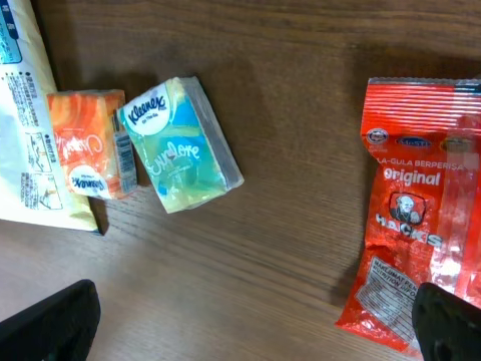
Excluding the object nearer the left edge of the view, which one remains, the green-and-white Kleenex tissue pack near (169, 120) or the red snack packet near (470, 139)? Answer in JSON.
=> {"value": "the red snack packet"}
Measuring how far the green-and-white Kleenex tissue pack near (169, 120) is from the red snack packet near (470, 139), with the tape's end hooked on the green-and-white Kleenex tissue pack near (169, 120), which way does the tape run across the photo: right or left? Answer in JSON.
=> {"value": "right"}
